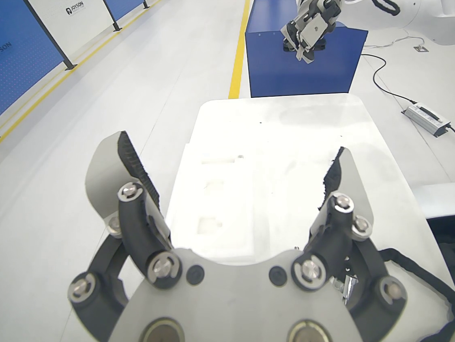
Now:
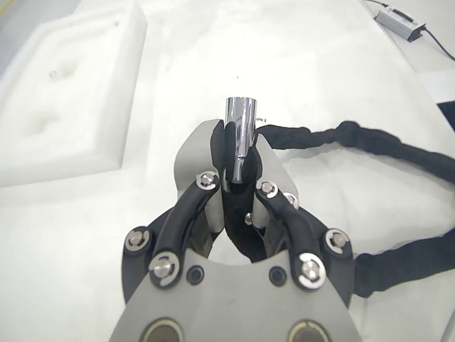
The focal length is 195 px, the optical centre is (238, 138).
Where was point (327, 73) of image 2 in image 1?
[373, 214]
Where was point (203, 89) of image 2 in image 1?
[298, 213]
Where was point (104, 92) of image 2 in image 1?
[250, 215]
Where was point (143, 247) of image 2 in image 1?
on the gripper
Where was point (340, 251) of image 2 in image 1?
on the gripper
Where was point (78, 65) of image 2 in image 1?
[221, 184]
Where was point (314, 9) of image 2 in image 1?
[362, 158]
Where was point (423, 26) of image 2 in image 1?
[448, 124]
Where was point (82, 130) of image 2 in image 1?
[241, 238]
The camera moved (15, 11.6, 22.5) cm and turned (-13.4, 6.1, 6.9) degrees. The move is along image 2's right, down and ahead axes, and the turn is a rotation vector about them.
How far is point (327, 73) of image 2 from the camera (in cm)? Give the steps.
Same point in image 1: (373, 214)
Lens distortion: too large to triangulate
Depth by eye ≈ 25.5 cm
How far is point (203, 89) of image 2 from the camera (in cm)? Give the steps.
Same point in image 1: (298, 213)
Lens distortion: small
Corrected for the turn = (298, 213) rotated by (13.4, -6.1, -6.9) degrees = (279, 157)
Parallax in x = 279 − 203 = 76 px
Pixels from centre = 279 − 238 = 41 px
Depth = (focal length × move right − pixels from centre × move ahead) ÷ parallax = (195 × 15 − 41 × 22.5) ÷ 76 = (2925 − 922.5) ÷ 76 = 2002.5 ÷ 76 = 26.3 cm
